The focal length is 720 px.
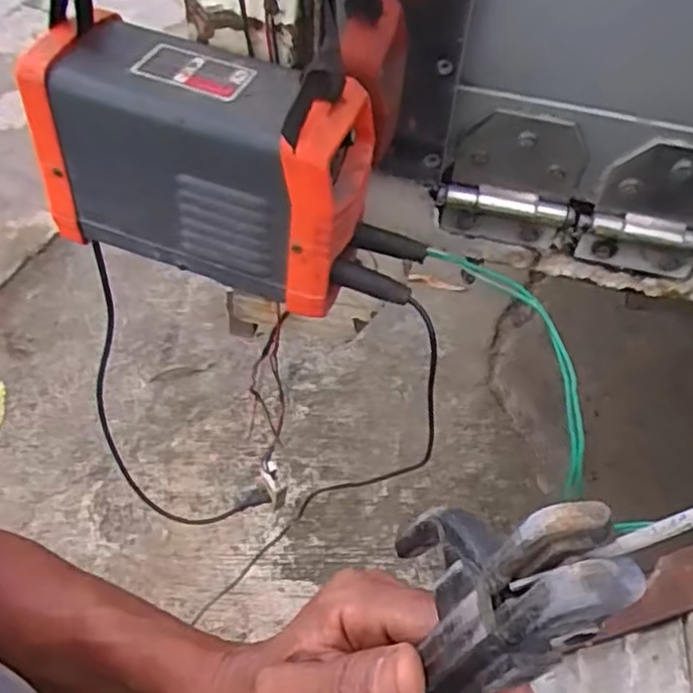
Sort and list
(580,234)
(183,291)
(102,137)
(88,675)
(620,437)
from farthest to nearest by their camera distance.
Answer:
1. (183,291)
2. (620,437)
3. (580,234)
4. (102,137)
5. (88,675)

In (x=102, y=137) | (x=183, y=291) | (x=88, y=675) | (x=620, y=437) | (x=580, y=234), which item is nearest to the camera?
(x=88, y=675)

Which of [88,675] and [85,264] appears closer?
[88,675]

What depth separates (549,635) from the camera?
6.96 inches

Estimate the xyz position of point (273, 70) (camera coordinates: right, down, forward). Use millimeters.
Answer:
(-54, -205, 531)

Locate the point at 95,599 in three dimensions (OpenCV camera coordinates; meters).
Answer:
(-0.130, 0.131, 0.368)

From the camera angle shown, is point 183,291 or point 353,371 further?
point 183,291

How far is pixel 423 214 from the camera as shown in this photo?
2.179ft

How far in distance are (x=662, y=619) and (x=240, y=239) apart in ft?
1.410

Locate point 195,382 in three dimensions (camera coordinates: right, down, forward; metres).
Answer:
(-0.437, 0.104, 2.068)

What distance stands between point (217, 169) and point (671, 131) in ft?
1.113

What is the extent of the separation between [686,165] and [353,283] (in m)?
0.274

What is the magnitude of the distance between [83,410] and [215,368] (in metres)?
0.400

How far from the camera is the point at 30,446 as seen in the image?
6.588ft

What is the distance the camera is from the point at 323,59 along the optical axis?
47.3 cm

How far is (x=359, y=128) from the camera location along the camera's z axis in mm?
548

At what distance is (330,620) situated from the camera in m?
0.276

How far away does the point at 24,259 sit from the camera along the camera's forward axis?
2699mm

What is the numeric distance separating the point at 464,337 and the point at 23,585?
5.683 ft

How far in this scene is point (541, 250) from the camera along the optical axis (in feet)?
2.153

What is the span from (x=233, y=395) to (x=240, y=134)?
61.75 inches

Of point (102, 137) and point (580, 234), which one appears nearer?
point (102, 137)

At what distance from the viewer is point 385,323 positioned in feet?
6.942
